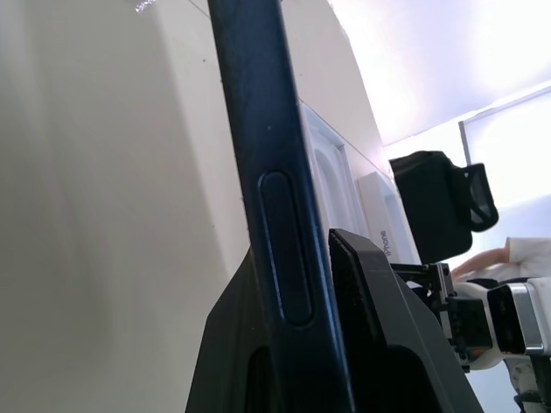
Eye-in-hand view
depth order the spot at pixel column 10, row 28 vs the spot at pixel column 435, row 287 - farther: the spot at pixel column 435, row 287
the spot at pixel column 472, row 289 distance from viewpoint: 25.5 centimetres
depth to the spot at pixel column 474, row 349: 23.8 centimetres
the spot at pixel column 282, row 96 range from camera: 5.5 centimetres
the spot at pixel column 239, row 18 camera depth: 5.5 centimetres
